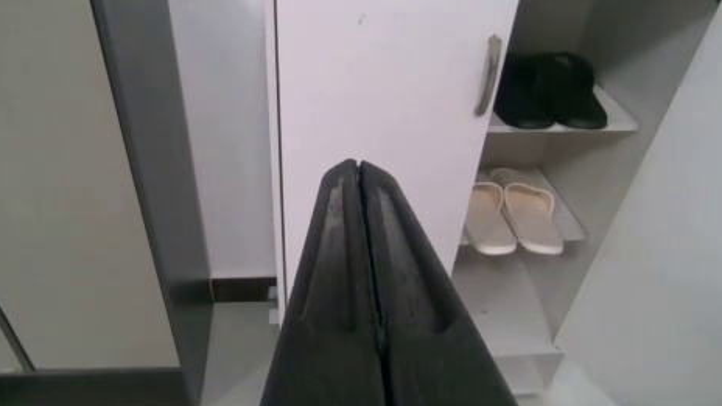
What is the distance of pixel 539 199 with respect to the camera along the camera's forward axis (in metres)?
0.876

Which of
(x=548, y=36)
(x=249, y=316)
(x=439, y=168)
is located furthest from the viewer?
(x=249, y=316)

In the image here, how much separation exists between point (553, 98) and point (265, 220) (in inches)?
22.00

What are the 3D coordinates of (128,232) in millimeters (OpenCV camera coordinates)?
(-300, 38, 639)

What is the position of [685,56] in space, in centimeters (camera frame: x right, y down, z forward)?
(36.7, -16.7, 61.6)

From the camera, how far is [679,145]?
2.152 feet

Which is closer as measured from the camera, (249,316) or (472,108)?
(472,108)

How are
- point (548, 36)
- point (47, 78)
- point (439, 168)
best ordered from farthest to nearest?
1. point (548, 36)
2. point (439, 168)
3. point (47, 78)

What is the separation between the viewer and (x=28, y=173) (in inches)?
22.30

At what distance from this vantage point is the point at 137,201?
610 mm

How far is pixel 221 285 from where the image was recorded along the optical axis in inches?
43.46

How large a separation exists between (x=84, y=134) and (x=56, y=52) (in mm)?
95

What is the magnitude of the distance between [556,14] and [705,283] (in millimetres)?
441

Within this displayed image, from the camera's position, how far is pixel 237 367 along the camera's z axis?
1.004m

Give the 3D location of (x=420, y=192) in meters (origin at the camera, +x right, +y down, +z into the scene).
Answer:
(0.074, -0.014, 0.661)

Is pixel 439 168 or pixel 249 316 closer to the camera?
pixel 439 168

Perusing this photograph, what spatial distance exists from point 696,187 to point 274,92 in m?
0.527

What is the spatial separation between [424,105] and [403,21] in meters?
0.100

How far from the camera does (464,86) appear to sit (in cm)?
57.6

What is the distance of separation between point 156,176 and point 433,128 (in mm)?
356

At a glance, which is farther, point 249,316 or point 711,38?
point 249,316

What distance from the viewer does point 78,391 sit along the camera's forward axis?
2.831 ft

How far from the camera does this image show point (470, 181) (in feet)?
2.167
